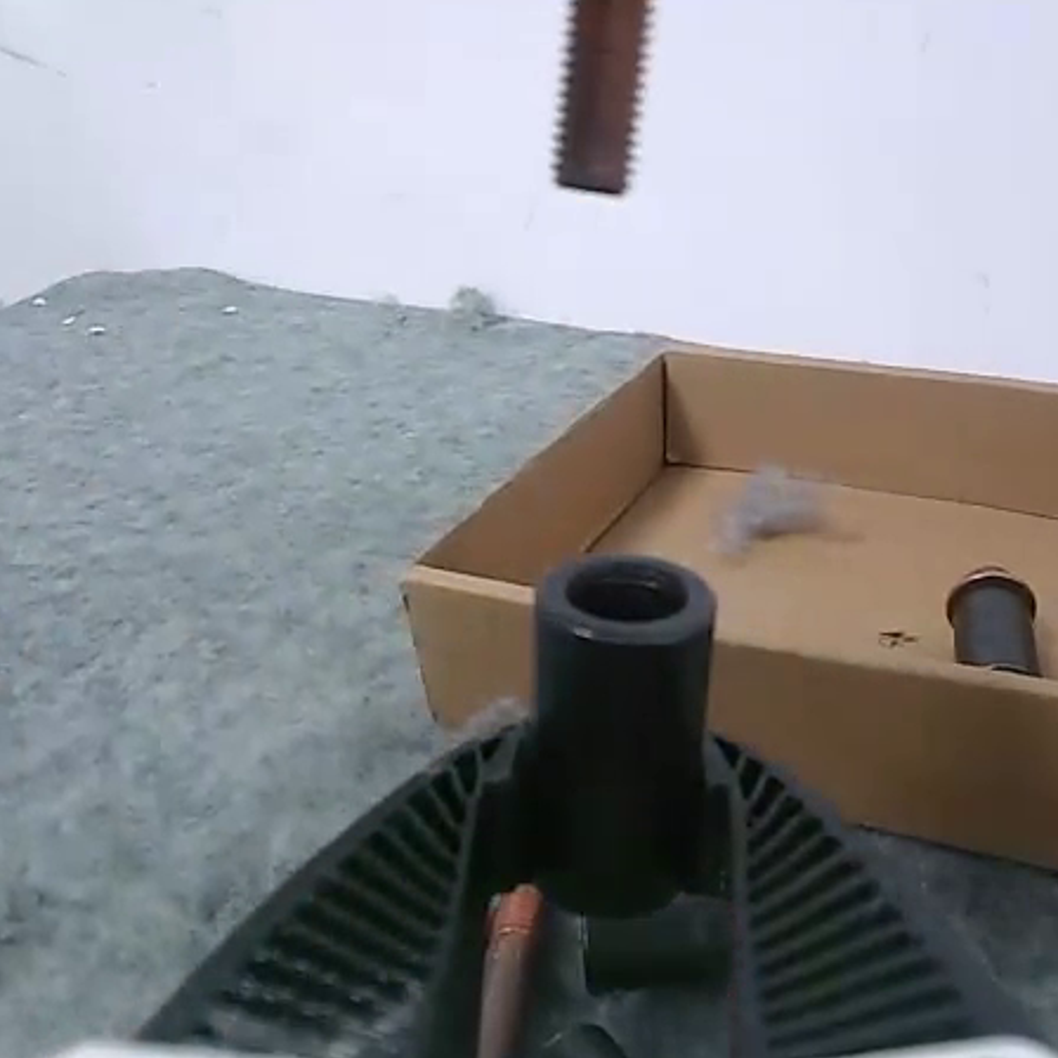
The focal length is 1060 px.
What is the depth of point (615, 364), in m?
0.461
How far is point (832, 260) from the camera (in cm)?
43.3
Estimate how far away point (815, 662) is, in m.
0.192
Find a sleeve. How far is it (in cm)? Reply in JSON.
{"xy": [622, 678], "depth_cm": 10.2}
